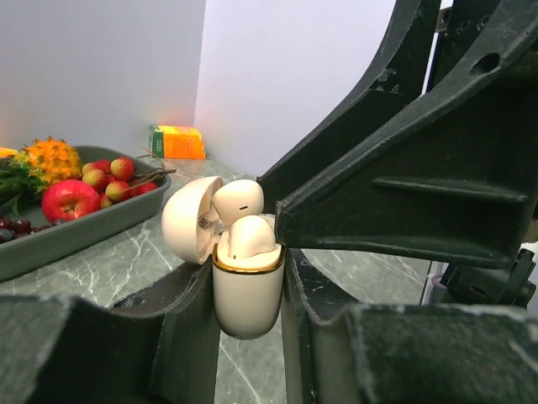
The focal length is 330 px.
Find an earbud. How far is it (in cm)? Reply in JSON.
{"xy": [239, 199], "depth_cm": 11.0}
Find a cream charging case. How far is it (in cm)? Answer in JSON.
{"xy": [247, 284], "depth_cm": 9.2}
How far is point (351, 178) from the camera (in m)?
0.10
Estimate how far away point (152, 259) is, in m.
0.49
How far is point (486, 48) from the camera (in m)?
0.10
